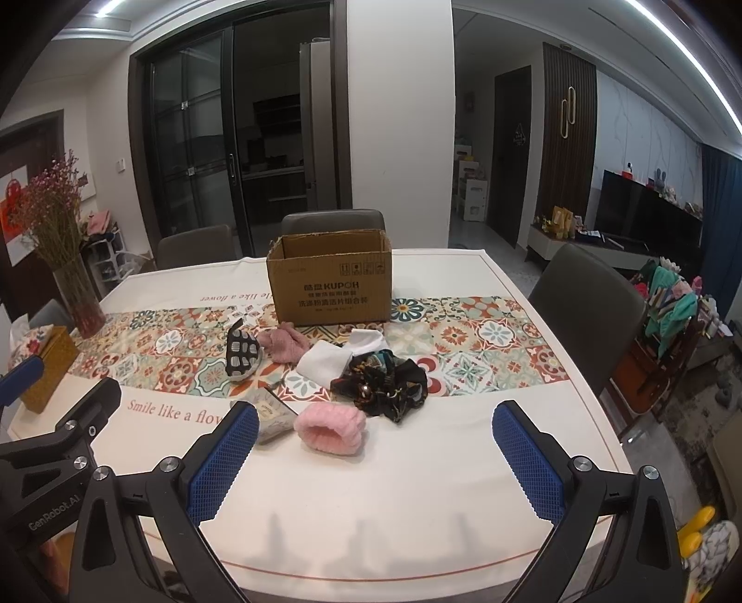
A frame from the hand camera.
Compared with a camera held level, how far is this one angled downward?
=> about 33°
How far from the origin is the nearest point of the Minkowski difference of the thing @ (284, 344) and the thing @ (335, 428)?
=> about 13.6 centimetres
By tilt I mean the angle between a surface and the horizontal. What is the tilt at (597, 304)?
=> about 66°
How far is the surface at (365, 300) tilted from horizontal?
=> about 89°
